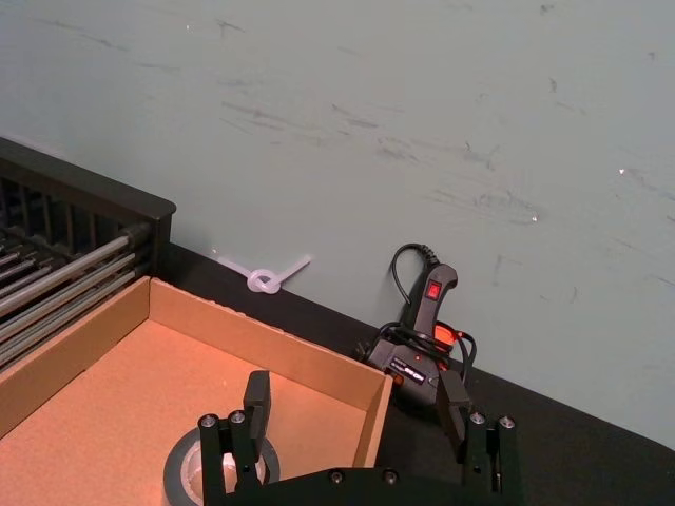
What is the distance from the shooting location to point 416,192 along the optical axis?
1.085 feet

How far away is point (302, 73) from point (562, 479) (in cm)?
36.1

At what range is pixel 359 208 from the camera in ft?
1.156

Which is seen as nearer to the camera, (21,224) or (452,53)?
(452,53)

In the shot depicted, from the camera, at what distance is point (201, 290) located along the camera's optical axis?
1.253 ft

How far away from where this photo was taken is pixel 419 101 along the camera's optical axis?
30.3cm

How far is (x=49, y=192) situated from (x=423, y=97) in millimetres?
295

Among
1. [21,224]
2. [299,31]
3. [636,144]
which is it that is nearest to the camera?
[636,144]

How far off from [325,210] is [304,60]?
12.0cm

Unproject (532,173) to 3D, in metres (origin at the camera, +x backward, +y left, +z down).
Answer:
(-0.297, -0.138, -0.062)

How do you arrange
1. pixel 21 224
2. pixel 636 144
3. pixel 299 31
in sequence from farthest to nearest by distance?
pixel 21 224 > pixel 299 31 > pixel 636 144

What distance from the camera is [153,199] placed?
0.322 m

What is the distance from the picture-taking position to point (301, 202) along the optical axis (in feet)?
1.211

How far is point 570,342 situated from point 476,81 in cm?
22.0

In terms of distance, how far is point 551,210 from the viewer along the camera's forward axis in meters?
0.303

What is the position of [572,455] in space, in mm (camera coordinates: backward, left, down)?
(-319, -180, 153)

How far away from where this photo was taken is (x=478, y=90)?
0.944 feet

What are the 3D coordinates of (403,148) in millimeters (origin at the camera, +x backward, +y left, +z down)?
(-320, -49, -86)

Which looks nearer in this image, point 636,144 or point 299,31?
point 636,144

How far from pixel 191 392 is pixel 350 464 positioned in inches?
4.62

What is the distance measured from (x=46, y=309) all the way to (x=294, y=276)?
0.209 m

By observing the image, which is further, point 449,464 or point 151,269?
point 151,269

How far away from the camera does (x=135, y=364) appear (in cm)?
29.1
